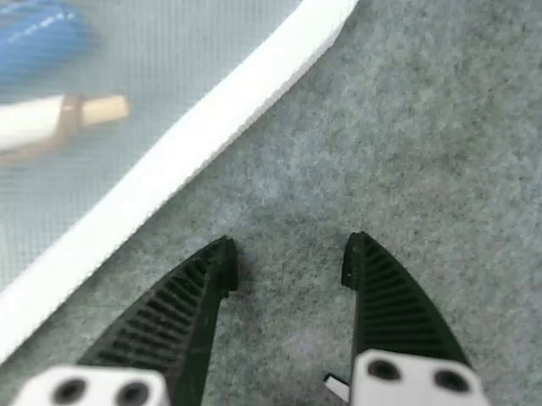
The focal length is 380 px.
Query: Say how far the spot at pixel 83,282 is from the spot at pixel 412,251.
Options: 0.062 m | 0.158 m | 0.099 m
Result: 0.099 m
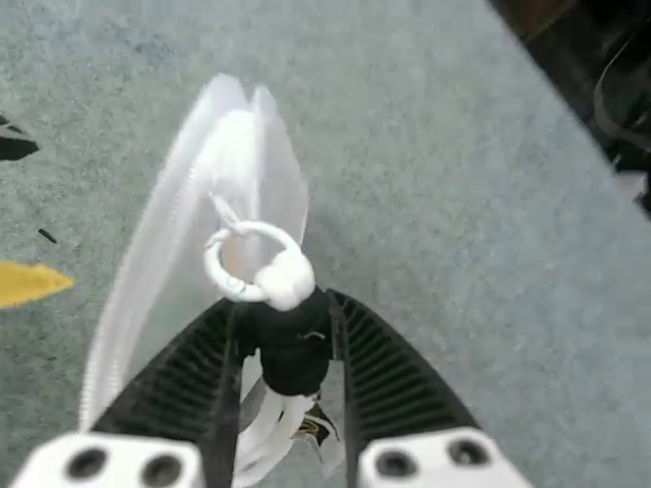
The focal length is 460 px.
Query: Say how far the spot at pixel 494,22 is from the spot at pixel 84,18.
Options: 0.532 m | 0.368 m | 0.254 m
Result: 0.368 m
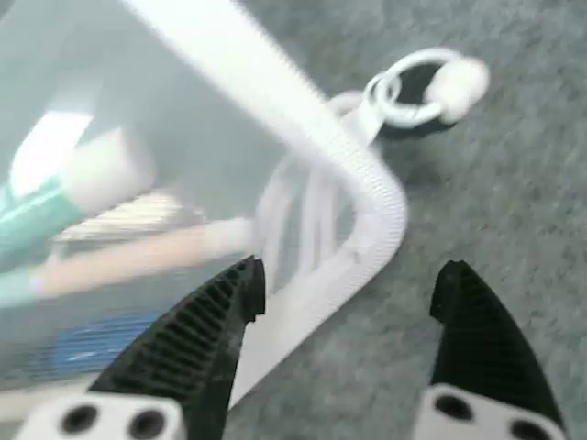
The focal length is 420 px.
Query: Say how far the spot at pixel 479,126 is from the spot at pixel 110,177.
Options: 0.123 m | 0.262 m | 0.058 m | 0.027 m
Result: 0.123 m
